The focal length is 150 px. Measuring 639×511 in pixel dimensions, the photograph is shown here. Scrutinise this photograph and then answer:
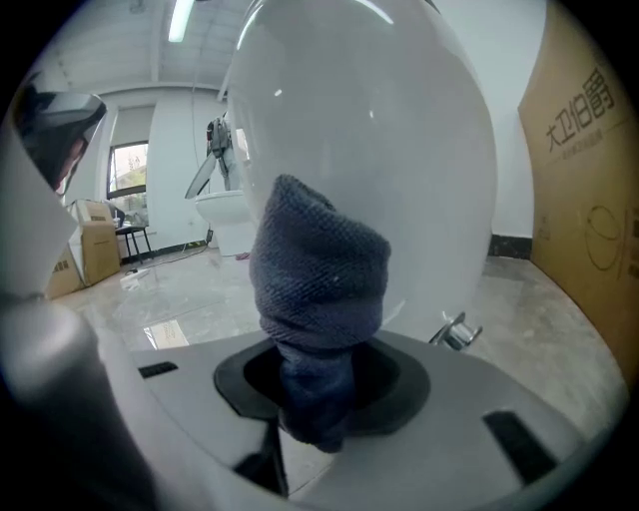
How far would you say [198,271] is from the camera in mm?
635

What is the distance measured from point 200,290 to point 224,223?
642mm

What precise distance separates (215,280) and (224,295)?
0.18 metres

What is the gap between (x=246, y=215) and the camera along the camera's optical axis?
3.096ft

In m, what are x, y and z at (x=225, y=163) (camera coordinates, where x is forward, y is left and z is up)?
(1.045, 0.861, 0.777)

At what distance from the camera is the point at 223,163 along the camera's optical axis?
3.410ft

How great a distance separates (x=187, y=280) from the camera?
51.0 cm

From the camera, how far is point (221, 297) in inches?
14.71

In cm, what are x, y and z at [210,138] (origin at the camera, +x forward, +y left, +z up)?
(93.1, 100.3, 100.5)

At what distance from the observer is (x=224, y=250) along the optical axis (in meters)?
0.95

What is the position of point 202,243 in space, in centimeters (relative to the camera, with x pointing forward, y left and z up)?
(182.5, 177.7, 15.1)

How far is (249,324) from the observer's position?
0.27m

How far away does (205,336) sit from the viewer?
0.732 ft

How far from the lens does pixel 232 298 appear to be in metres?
0.37

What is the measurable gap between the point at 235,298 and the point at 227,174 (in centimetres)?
124.4
